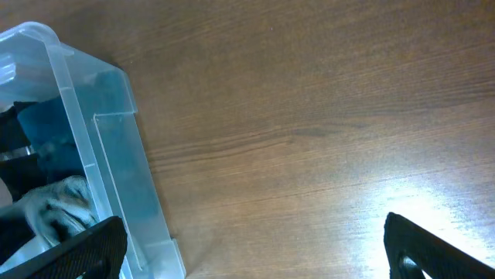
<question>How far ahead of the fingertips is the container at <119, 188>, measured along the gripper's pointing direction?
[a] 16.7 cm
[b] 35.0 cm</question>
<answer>a</answer>
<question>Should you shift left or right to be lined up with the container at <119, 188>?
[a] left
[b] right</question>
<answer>a</answer>
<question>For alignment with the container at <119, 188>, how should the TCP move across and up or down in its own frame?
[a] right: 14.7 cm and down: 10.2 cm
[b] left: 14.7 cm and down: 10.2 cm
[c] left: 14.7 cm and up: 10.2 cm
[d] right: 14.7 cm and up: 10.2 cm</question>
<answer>b</answer>
